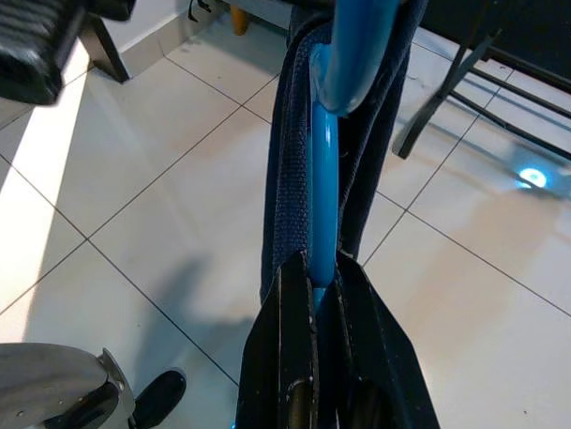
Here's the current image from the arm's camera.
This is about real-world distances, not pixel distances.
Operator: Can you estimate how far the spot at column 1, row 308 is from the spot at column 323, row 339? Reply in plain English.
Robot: The straight-line distance between the spot at column 323, row 339 and the spot at column 1, row 308 is 99.4cm.
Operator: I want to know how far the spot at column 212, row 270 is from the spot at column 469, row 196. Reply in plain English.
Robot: The 3D distance between the spot at column 212, row 270 and the spot at column 469, row 196 comes to 62.2cm.
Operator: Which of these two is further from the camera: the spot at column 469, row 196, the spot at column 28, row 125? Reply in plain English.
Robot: Depth comparison of the spot at column 469, row 196 and the spot at column 28, row 125: the farther is the spot at column 28, row 125.
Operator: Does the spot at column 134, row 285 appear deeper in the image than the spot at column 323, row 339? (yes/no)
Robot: yes
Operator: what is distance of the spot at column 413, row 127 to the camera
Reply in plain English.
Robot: The range from the camera to the spot at column 413, row 127 is 86.8cm.
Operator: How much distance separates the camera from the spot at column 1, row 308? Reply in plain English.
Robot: Along the camera's viewing axis, the spot at column 1, row 308 is 82.4cm out.
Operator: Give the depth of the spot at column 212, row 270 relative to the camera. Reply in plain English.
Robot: The camera depth at the spot at column 212, row 270 is 85.6cm.
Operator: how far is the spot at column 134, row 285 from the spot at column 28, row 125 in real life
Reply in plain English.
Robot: The Euclidean distance from the spot at column 28, row 125 to the spot at column 134, row 285 measures 58.5cm.
